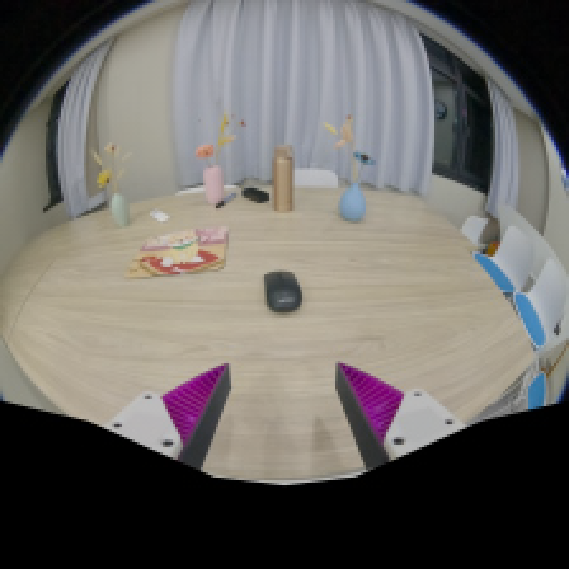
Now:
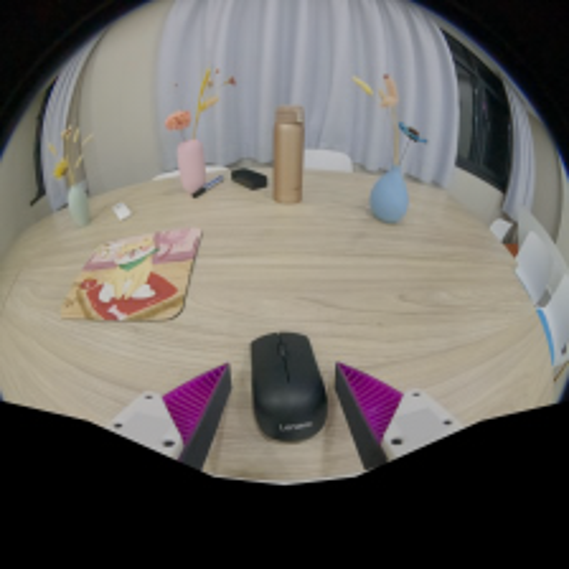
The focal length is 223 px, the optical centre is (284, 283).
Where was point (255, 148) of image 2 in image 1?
[257, 168]
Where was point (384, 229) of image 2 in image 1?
[348, 226]
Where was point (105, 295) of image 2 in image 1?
[166, 263]
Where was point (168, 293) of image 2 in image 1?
[214, 258]
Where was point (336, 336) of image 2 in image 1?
[309, 275]
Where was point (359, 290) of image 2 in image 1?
[324, 256]
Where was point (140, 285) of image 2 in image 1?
[193, 256]
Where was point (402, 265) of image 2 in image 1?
[356, 245]
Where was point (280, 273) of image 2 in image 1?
[279, 248]
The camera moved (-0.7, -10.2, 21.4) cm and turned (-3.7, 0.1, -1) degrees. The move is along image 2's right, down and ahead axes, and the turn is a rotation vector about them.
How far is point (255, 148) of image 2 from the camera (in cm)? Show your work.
In image 1: (257, 168)
Lens distortion: too large to triangulate
Depth by eye: about 93.9 cm
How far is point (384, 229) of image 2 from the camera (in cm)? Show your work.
In image 1: (348, 226)
Lens distortion: too large to triangulate
Depth by eye: about 40.9 cm
